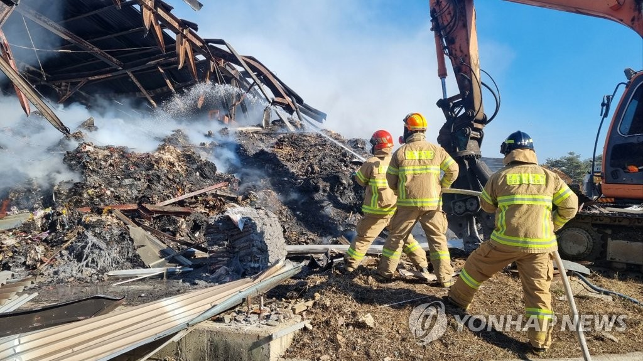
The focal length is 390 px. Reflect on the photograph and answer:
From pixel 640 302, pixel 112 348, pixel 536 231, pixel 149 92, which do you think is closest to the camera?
pixel 112 348

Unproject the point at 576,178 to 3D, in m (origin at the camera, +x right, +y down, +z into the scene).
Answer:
(11.85, -0.09, 18.20)

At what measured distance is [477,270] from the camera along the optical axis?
3.36 meters

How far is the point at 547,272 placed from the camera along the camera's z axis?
3.11 m

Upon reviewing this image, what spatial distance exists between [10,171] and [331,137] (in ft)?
26.1

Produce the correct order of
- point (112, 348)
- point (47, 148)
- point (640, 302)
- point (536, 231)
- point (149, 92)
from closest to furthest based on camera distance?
point (112, 348) → point (536, 231) → point (640, 302) → point (47, 148) → point (149, 92)

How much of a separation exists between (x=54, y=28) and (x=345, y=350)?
10.2m

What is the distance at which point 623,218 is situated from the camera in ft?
17.4

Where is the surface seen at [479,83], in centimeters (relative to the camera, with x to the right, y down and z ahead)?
(269, -164, 666)

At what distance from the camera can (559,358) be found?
114 inches

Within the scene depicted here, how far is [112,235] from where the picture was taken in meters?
5.87

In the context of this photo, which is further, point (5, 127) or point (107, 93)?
point (107, 93)

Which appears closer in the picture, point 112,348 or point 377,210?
point 112,348

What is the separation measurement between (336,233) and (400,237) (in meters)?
3.60

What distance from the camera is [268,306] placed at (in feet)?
11.6

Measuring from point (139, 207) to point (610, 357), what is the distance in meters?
6.93

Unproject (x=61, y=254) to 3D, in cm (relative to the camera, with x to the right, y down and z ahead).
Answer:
(-370, 105, 557)

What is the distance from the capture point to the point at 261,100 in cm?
1335

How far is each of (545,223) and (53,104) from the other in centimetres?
1330

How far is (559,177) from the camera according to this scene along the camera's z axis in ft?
10.5

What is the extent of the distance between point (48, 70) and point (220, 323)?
1170 centimetres

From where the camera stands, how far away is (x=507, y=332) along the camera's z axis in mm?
3258

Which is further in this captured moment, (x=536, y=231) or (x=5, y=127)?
(x=5, y=127)
